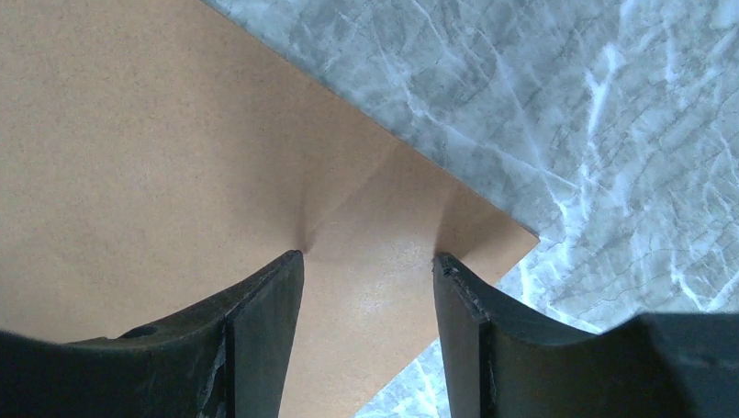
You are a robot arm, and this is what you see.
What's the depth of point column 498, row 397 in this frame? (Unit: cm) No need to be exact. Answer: Its depth is about 7 centimeters.
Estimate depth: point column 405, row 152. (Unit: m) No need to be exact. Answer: 0.14 meters, roughly.
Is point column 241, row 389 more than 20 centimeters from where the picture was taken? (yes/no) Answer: No
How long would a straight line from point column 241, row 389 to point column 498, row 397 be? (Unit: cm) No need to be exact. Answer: About 5 centimeters.
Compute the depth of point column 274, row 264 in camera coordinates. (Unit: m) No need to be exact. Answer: I'd estimate 0.13 meters.
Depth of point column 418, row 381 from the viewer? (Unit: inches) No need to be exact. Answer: It's 7 inches away.
